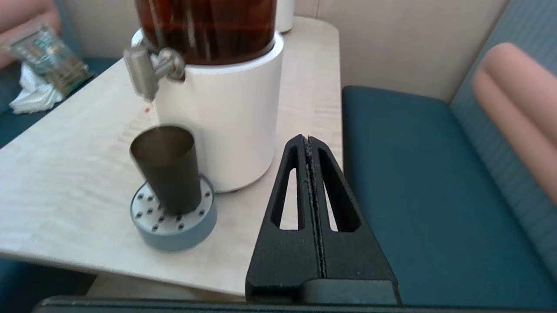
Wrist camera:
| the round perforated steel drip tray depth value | 385mm |
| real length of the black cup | 126mm |
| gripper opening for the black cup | 65mm |
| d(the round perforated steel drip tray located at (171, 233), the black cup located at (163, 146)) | 120mm |
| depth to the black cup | 383mm |
